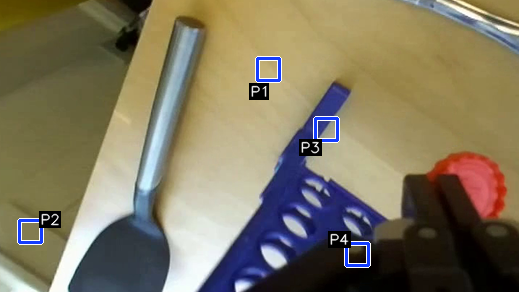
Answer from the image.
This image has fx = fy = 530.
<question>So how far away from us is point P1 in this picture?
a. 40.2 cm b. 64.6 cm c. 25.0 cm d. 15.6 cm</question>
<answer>a</answer>
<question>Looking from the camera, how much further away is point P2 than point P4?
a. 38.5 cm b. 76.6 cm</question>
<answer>b</answer>
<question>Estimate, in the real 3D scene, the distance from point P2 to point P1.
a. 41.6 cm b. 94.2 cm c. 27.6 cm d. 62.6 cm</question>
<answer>d</answer>
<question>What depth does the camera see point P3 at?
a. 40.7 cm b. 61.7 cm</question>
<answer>a</answer>
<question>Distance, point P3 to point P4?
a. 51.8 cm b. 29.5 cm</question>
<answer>b</answer>
